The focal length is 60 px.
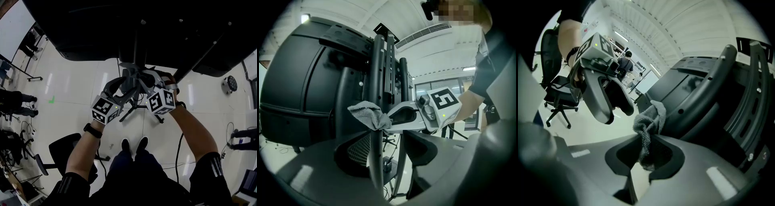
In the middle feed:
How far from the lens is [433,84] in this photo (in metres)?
2.964

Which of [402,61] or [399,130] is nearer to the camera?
[399,130]

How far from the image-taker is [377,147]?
0.137 metres

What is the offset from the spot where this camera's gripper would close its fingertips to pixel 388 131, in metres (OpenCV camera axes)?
(-0.005, 0.022, 0.032)

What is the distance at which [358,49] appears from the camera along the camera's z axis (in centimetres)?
17.7

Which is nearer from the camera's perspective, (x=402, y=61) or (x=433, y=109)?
(x=433, y=109)

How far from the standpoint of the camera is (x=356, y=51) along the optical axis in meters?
0.171

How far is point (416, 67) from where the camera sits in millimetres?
2359

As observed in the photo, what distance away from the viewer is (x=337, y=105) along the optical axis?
0.180 m

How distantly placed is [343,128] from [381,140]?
13.8 centimetres

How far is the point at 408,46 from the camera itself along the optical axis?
3.762ft

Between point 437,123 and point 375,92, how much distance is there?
0.178 meters

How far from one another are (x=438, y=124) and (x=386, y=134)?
0.130m

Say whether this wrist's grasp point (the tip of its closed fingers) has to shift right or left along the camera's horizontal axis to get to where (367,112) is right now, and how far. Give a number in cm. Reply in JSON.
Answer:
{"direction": "left", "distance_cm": 4.7}

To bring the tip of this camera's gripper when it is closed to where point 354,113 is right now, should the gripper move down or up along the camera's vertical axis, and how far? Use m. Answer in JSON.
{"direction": "up", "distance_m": 0.030}

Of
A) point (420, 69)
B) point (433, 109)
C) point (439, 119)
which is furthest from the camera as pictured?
point (420, 69)

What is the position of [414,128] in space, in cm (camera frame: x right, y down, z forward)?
(6.2, 6.3, 12.6)

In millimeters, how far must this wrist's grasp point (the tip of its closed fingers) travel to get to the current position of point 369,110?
57

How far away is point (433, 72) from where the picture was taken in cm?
255.8

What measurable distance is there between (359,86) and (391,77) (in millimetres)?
165

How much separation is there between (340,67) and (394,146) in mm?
2095

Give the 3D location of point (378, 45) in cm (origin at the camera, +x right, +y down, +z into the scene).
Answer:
(-3.7, -22.5, 19.1)

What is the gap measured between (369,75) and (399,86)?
28.7cm

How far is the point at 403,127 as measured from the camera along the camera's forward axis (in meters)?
0.134

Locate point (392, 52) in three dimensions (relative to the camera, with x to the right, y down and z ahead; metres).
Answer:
(0.032, -0.310, 0.328)

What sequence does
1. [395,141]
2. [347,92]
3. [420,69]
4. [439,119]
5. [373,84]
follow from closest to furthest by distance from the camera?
[439,119] → [373,84] → [347,92] → [395,141] → [420,69]
